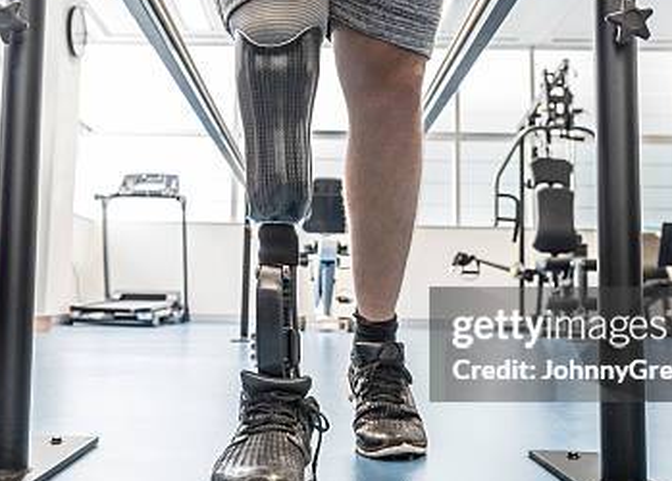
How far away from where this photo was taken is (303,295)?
6.96 m

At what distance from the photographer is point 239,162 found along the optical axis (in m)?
2.47

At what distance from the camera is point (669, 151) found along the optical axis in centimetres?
707

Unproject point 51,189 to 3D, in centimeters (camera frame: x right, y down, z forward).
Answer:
(-187, -34, 511)

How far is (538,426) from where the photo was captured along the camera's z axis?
48.6 inches

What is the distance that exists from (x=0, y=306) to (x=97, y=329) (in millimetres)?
4006

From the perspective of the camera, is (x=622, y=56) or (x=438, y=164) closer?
(x=622, y=56)

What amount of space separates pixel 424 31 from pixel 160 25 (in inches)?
19.9

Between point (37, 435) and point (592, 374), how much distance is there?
1.33 metres

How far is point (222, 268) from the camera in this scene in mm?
6698

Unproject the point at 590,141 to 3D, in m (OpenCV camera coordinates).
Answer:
(1.82, -0.71, 5.64)

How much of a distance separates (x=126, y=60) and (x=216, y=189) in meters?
1.42

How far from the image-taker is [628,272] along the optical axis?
2.59 ft

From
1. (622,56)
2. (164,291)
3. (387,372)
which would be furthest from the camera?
(164,291)

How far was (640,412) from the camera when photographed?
780mm

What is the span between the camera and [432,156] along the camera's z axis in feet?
23.3

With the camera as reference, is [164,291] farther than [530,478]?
Yes

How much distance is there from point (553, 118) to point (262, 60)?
154 inches

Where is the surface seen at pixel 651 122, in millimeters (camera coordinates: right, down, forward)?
(2836, -1068, 7076)

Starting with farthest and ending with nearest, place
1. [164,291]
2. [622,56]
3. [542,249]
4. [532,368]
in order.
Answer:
1. [164,291]
2. [542,249]
3. [532,368]
4. [622,56]

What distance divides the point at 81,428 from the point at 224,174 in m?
5.88

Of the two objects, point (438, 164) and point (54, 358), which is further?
point (438, 164)

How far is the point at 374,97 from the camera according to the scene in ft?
3.21
